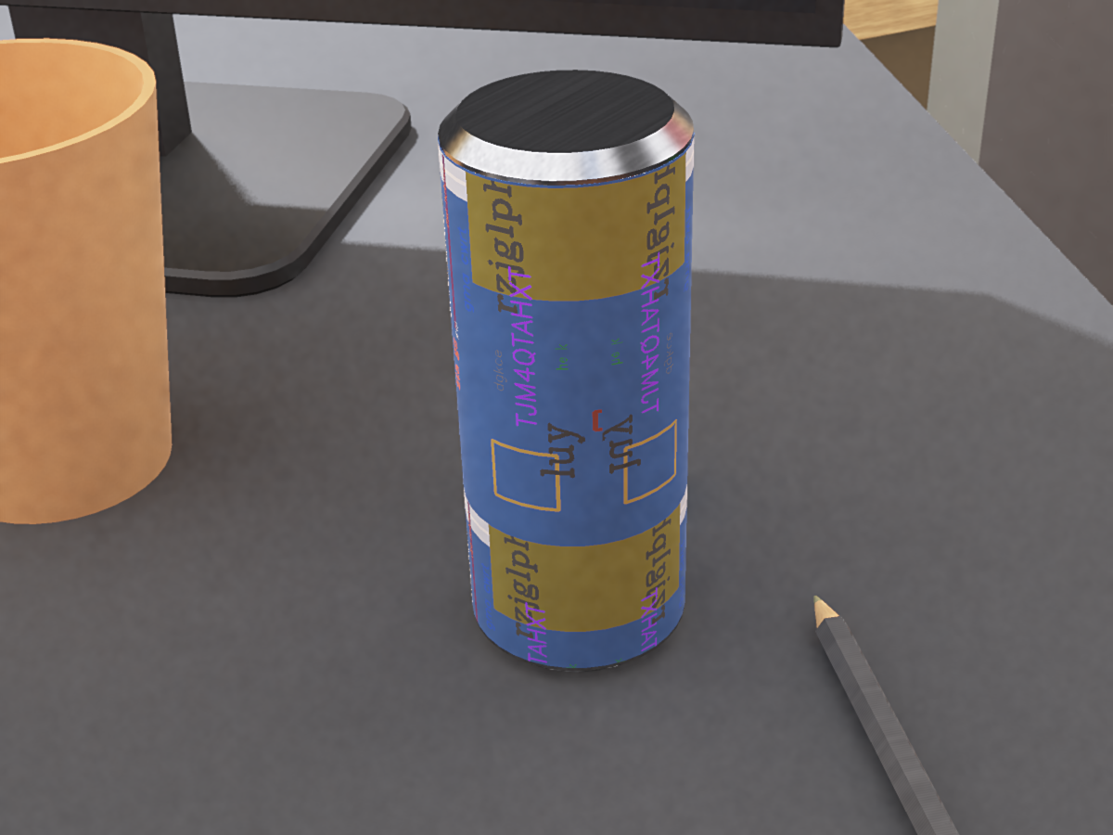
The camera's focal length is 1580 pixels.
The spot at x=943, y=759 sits 13.9in from the camera.
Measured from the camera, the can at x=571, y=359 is 12.9in away.
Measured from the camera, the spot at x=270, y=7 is 22.4in away.
